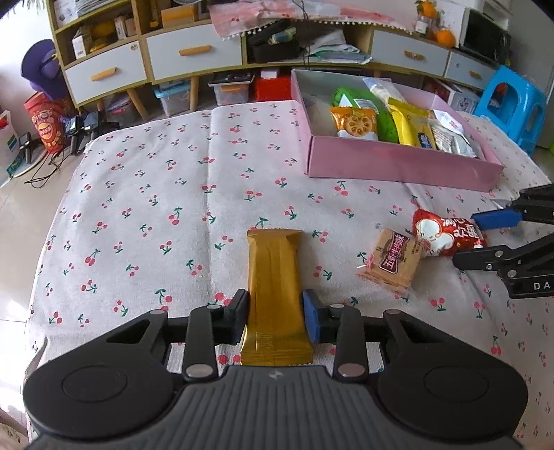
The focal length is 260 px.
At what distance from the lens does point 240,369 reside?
61 mm

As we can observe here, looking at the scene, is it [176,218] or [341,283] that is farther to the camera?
[176,218]

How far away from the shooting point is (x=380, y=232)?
20.3 centimetres

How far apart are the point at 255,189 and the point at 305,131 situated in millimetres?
77

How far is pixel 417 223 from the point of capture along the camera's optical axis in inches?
7.94

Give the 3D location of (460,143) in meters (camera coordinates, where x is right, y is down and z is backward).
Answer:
(0.211, -0.105, -0.222)

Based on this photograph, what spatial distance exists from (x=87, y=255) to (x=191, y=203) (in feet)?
0.369

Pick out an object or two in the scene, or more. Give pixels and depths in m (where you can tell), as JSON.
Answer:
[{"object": "long gold snack bar", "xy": [275, 294], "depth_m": 0.154}, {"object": "red packet", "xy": [447, 235], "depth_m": 0.180}, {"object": "cherry-print cloth", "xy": [156, 208], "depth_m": 0.223}, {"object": "blue plastic stool", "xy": [512, 104]}]

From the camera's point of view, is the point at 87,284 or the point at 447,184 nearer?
the point at 87,284

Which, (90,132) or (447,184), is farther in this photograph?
(90,132)

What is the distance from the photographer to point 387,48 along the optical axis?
0.848m

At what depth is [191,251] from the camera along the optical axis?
195mm

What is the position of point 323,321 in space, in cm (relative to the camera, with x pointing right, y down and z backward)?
(2.1, 3.7, -10.5)

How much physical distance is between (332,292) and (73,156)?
1266 millimetres

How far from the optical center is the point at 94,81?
2.392 ft

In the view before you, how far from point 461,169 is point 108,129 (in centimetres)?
127.3

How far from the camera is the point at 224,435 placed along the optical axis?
3.8 cm

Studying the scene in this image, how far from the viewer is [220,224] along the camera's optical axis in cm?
21.1
